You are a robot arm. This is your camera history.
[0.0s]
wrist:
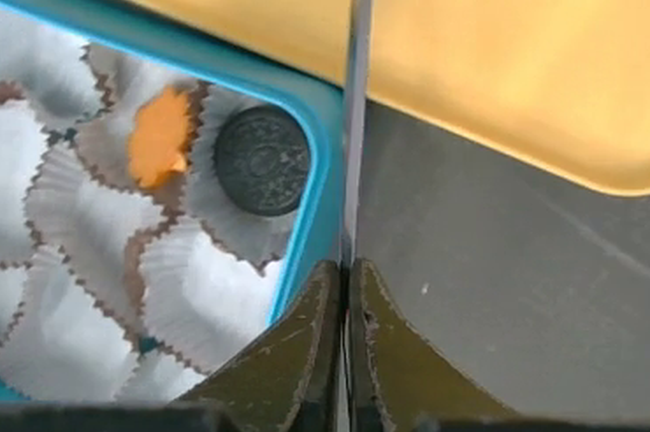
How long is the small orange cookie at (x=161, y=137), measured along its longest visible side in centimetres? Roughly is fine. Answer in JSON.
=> {"answer_cm": 4}
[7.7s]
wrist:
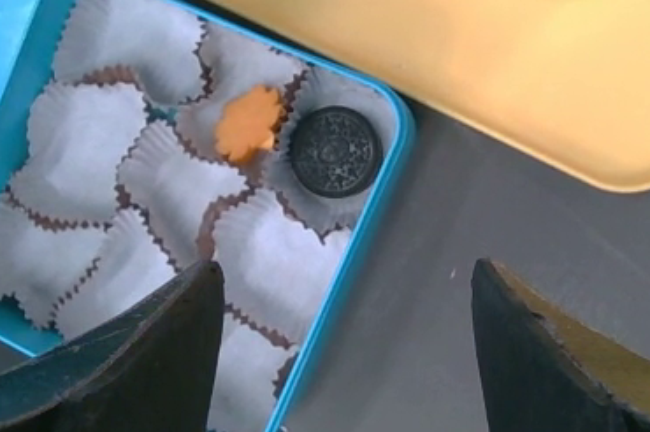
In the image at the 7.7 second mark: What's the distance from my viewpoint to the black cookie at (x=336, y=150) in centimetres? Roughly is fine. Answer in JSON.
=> {"answer_cm": 33}
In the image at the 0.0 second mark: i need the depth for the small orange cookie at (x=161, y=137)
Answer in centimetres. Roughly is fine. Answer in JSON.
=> {"answer_cm": 28}
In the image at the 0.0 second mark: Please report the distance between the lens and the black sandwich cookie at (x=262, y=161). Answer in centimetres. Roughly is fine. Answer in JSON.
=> {"answer_cm": 28}
